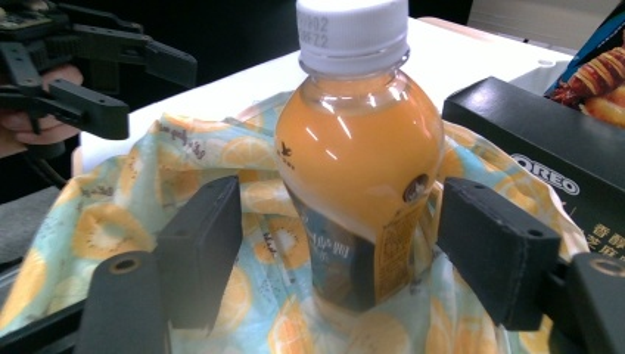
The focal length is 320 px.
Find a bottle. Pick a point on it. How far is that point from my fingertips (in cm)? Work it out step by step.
Where the fingertips would meet: at (337, 195), depth ~ 11.2 cm
Bottle: at (354, 148), depth ~ 9.3 cm
Forward = object depth - fingertip depth = 9.3 - 11.2 = -1.9 cm
Right of the fingertips ~ 0.3 cm
Down from the fingertips ~ -1.5 cm
Straight-line distance = sqrt(forward**2 + right**2 + down**2) = sqrt((-1.9)**2 + 0.3**2 + (-1.5)**2) = 2.4 cm
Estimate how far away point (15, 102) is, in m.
0.16
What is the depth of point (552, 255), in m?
0.07
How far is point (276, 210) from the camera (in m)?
0.20
